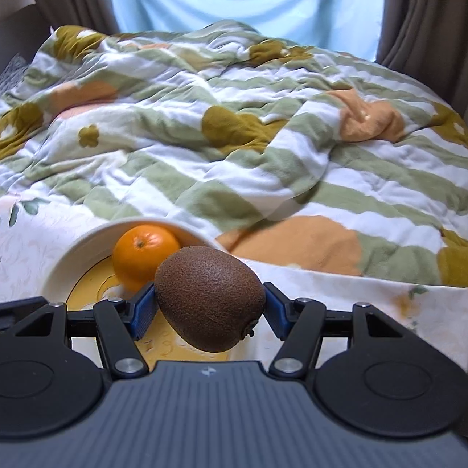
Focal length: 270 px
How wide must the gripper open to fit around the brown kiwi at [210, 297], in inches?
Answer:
~2 inches
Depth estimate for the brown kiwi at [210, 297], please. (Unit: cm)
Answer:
~11 centimetres
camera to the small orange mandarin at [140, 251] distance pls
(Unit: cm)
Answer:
~20 centimetres
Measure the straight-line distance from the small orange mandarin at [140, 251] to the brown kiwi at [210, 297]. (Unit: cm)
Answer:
~10 centimetres
